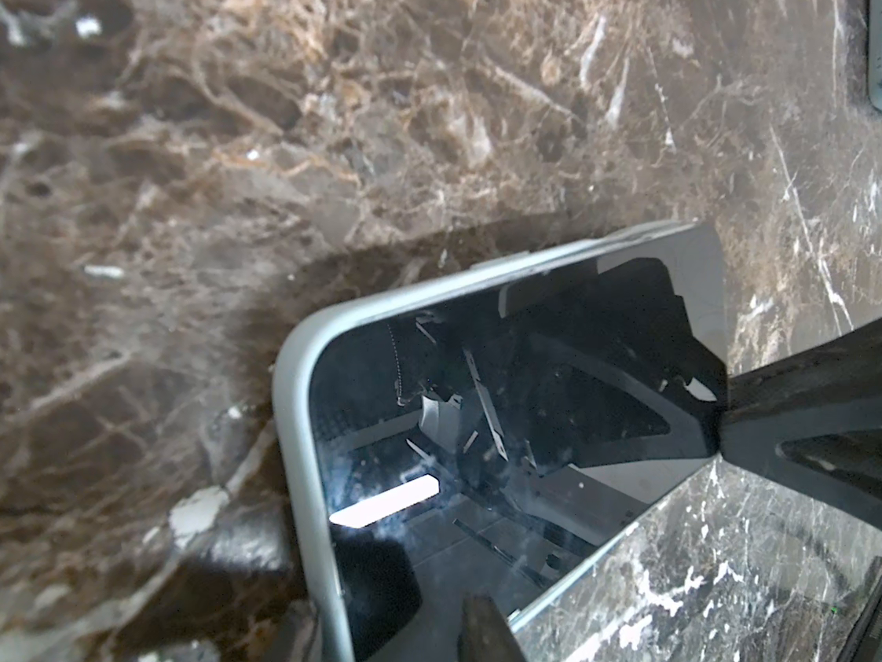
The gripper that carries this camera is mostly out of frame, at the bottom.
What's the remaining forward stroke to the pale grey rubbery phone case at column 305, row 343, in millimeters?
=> 15 mm
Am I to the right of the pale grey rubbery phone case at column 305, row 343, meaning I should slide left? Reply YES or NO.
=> YES
